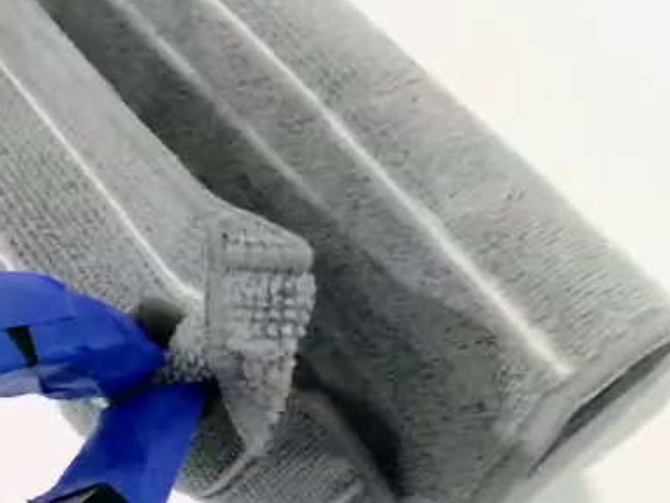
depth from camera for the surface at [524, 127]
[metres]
That's 0.184 metres.

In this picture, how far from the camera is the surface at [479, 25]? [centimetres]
Estimated at 19.0 centimetres.

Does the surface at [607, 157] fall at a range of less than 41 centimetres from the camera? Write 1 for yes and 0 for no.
1

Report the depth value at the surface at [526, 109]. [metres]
Roughly 0.184 metres.

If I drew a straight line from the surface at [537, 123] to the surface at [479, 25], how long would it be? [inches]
About 1.1 inches apart.

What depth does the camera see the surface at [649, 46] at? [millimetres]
Depth: 168 millimetres.

